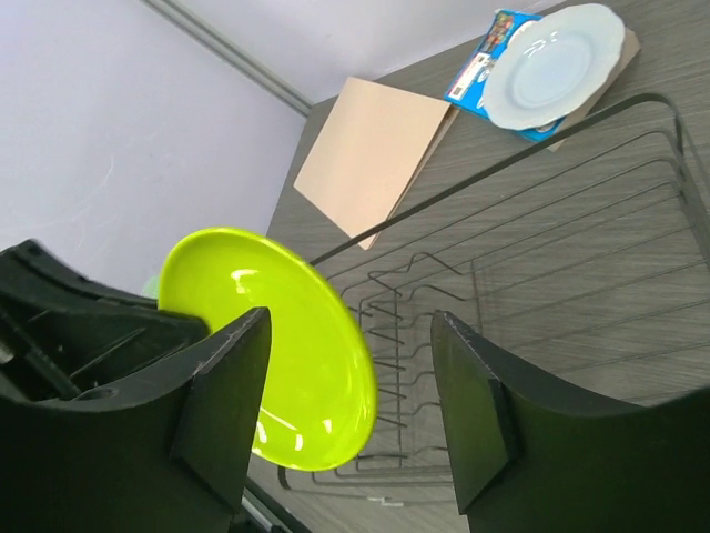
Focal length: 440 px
* **gap fingertips the rack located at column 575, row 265:** 13.1 in.
